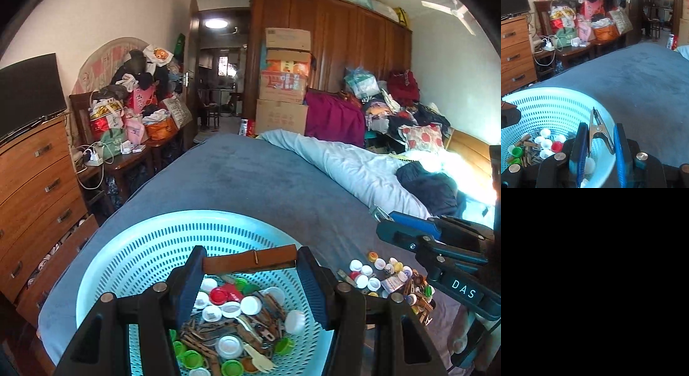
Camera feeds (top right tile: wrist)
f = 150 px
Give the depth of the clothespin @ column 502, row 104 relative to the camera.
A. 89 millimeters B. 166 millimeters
B
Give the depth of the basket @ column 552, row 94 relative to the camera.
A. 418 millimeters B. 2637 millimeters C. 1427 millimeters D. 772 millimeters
A
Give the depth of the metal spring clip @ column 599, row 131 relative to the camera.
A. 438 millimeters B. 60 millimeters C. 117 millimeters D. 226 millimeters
C
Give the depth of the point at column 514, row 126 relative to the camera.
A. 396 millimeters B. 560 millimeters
A
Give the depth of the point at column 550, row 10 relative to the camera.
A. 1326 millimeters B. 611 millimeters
A
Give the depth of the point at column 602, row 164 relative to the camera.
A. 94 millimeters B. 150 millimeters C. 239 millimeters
C
